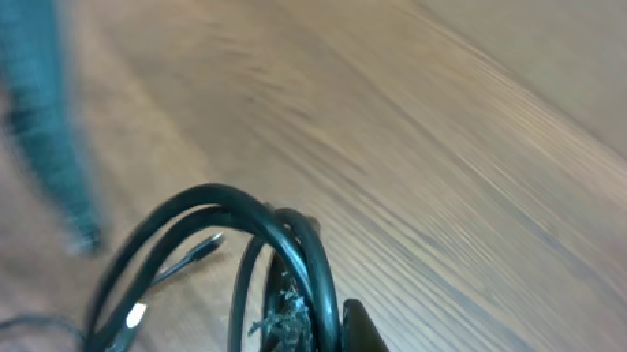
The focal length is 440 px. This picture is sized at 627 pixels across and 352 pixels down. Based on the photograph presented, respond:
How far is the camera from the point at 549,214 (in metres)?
0.44

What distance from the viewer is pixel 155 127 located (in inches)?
17.69

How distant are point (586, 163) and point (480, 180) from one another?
5.34 inches

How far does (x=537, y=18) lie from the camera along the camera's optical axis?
0.48 meters

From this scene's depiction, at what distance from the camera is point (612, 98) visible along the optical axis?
1.525ft

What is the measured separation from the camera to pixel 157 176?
42.0 centimetres

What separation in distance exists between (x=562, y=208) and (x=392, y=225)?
0.600 ft

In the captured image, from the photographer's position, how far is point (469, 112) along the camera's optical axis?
19.68 inches

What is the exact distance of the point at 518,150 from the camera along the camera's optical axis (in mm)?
477

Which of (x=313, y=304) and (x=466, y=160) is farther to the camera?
(x=466, y=160)

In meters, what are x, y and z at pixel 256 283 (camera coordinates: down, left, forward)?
(0.089, 0.047, 0.377)

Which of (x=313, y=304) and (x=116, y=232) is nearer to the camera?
(x=313, y=304)

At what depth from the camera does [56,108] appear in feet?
0.40

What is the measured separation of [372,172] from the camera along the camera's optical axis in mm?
444

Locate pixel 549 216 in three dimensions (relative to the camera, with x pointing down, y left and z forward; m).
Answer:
(0.041, -0.238, 0.435)

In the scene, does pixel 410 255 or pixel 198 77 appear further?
pixel 198 77

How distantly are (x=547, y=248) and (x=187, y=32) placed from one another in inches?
18.05

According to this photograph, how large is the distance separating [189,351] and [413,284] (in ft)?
0.62

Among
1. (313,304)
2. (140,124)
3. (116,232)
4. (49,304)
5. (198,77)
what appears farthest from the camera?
(198,77)

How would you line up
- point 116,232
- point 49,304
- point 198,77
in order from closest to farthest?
1. point 49,304
2. point 116,232
3. point 198,77

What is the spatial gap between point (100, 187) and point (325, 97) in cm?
24.2

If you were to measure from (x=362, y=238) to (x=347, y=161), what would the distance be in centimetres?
8.4

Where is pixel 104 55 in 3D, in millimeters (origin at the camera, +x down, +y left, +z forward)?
(-134, 230, 495)
